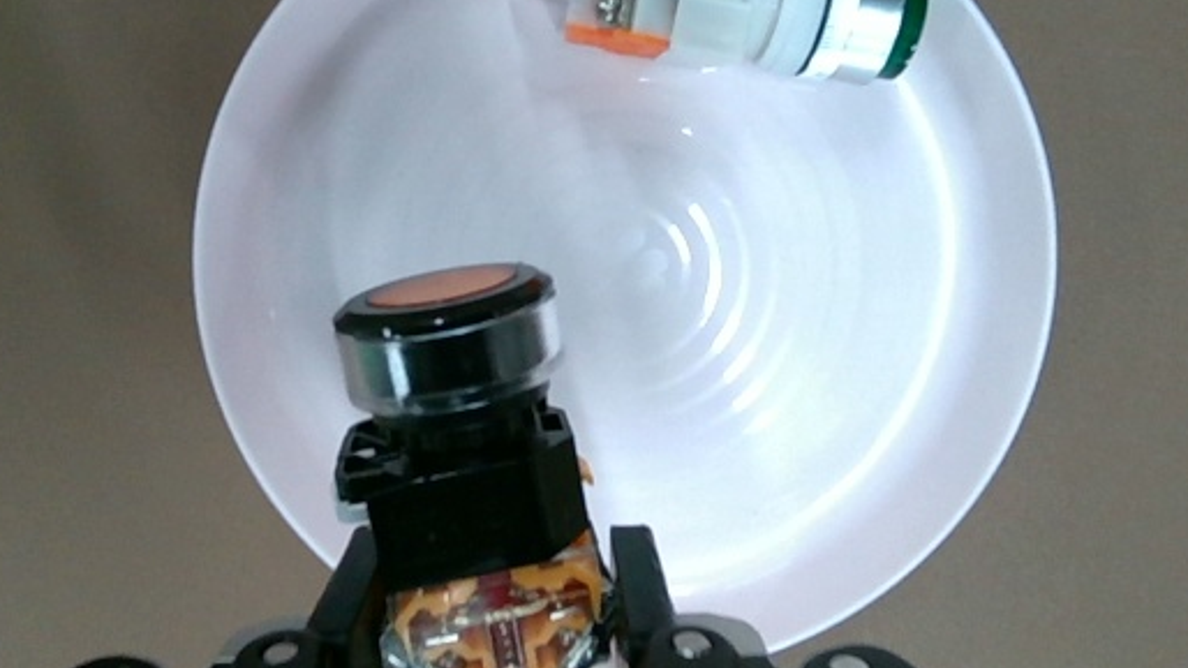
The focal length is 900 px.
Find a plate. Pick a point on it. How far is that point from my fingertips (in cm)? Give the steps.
Where the fingertips would meet: pixel (503, 572), depth ~ 16.4 cm
Plate: pixel (805, 271), depth ~ 20.7 cm
Ahead = object depth - fingertip depth = 20.7 - 16.4 = 4.3 cm
Right of the fingertips ~ 6.7 cm
Down from the fingertips ~ -5.4 cm
Straight-line distance = sqrt(ahead**2 + right**2 + down**2) = sqrt(4.3**2 + 6.7**2 + (-5.4)**2) = 9.6 cm
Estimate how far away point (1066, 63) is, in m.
0.20
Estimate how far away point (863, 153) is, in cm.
20.0
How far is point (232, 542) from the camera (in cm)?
22.3
